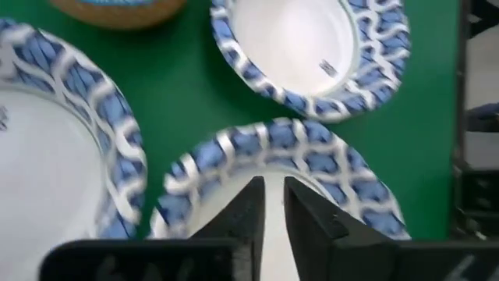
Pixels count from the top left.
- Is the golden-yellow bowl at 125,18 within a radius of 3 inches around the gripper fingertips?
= nope
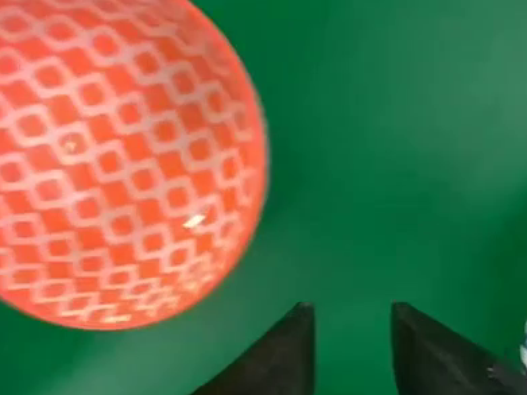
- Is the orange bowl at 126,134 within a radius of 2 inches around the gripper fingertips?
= nope
